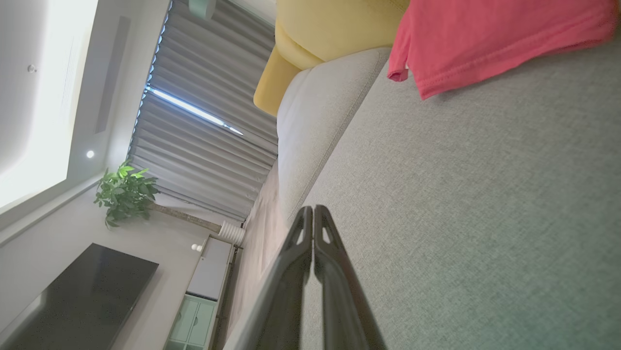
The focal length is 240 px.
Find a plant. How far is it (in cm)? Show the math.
Pixel: (125, 194)
Edge pixels: (101, 207), (156, 178)
Size in the image = √((156 − 101)² + (207 − 178)²) = 62 px
Actual size ≈ 79.3 cm
Distance from the camera = focal length × actual size / size in the image = 240 × 79.3 / 62 = 307.0 cm
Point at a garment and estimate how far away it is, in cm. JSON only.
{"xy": [484, 39], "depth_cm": 15.5}
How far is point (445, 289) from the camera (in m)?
0.145
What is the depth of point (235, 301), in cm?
240.1
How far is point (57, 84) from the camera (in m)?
2.317
